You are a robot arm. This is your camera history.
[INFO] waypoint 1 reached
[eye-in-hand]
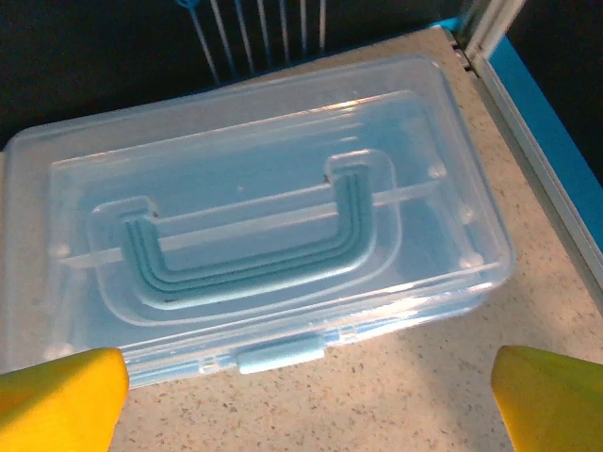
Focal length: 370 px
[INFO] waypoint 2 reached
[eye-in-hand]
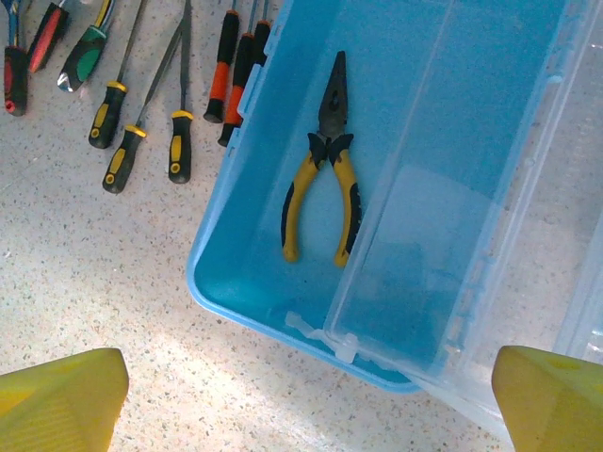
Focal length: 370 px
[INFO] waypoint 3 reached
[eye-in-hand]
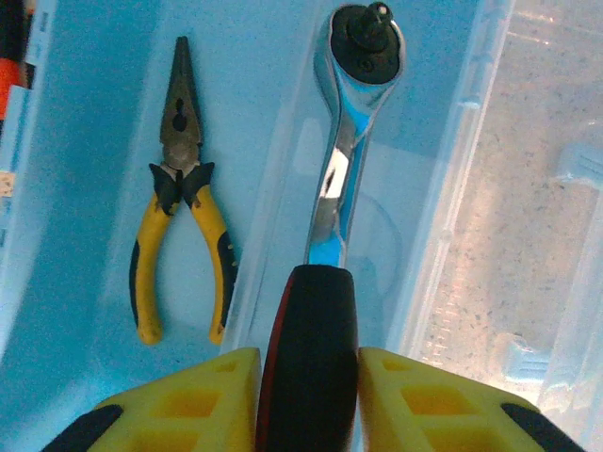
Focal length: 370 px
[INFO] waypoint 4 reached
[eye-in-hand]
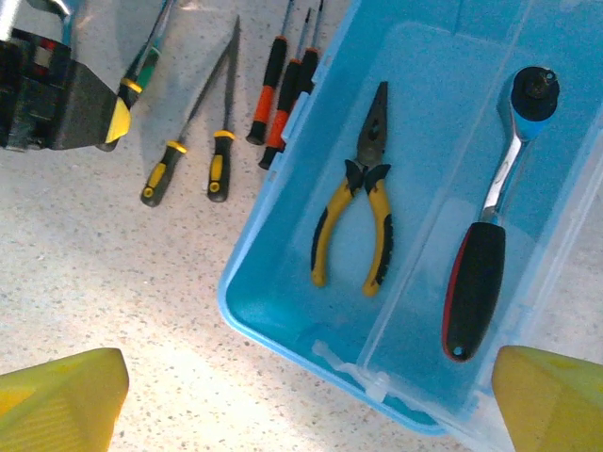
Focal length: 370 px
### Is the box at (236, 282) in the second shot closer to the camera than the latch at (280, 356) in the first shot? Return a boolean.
False

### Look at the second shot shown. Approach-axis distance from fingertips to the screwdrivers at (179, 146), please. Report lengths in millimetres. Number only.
231

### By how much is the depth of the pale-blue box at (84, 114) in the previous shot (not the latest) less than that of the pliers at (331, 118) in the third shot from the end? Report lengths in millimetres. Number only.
115

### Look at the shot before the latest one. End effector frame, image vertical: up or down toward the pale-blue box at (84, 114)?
up

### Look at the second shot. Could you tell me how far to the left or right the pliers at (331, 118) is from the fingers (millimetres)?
right by 19

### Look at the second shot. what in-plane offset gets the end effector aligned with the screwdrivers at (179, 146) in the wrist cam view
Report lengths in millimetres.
left by 103 / up by 0

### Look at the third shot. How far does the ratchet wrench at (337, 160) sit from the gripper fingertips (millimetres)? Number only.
64

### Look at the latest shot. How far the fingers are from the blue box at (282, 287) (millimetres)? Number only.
191

